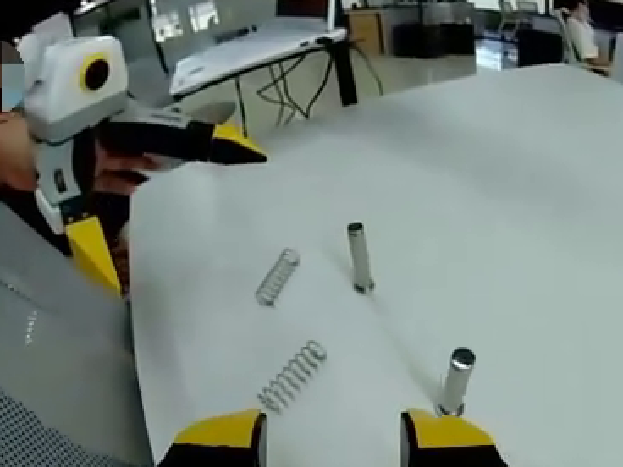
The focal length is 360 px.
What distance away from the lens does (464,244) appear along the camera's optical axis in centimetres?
28.7

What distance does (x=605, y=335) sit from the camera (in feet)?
0.594

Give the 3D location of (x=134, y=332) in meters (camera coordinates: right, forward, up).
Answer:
(-0.154, 0.276, -0.083)

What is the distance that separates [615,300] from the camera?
200 mm

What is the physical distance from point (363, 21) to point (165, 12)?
9.397ft

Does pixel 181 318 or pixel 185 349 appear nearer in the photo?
pixel 185 349

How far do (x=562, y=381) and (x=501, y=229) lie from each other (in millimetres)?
158

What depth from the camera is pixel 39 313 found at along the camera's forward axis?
212 millimetres

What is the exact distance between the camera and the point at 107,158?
0.802 ft

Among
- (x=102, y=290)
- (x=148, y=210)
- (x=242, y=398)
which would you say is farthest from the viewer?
(x=148, y=210)

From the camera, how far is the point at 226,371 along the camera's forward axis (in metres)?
0.230

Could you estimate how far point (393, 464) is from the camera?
0.521 ft

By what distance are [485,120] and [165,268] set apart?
49.7cm

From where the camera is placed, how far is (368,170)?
421mm

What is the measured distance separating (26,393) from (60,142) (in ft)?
0.542

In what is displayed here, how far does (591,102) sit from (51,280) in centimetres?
92.4

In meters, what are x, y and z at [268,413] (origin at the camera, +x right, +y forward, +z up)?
(-0.027, 0.199, -0.110)

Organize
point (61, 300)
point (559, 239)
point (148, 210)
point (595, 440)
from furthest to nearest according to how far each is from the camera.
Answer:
point (148, 210), point (559, 239), point (61, 300), point (595, 440)

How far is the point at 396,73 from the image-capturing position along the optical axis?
387.1 centimetres

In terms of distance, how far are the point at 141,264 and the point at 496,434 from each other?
35.8cm

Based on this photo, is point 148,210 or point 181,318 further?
point 148,210

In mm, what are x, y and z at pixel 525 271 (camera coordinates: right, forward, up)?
(169, 247, -28)

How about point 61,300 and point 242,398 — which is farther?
point 61,300
